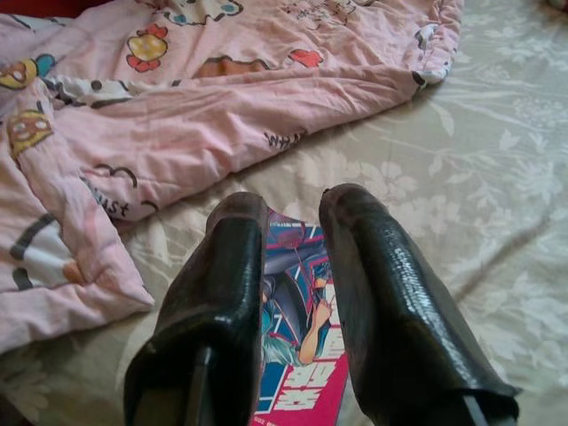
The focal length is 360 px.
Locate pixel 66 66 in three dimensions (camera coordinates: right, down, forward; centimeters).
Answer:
(-32.3, -21.6, 53.7)

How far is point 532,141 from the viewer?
1.733 ft

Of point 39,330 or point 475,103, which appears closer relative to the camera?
point 39,330

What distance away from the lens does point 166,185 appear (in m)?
0.400

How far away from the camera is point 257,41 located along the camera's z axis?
2.140ft

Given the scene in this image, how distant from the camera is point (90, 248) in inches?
13.01

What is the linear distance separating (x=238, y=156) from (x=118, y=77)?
0.276 m

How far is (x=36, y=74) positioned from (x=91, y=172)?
0.809ft

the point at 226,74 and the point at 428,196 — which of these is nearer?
the point at 428,196

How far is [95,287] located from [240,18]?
60.3cm

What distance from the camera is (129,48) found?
0.614 meters

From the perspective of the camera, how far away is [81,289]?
12.71 inches

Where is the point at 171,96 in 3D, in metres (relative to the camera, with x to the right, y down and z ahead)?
(-0.152, -0.157, 0.494)

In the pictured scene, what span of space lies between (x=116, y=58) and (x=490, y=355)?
0.661m

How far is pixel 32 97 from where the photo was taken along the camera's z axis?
430 mm

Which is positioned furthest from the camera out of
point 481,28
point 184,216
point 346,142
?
point 481,28

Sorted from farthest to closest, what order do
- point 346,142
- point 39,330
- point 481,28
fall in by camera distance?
point 481,28 → point 346,142 → point 39,330

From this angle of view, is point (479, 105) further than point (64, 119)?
Yes

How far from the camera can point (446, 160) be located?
0.496 meters

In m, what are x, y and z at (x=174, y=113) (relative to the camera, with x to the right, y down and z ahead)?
(-0.142, -0.128, 0.475)

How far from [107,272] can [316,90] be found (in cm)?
36.2

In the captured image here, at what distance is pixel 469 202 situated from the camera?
44.6 cm

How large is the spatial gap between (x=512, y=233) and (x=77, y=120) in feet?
1.781
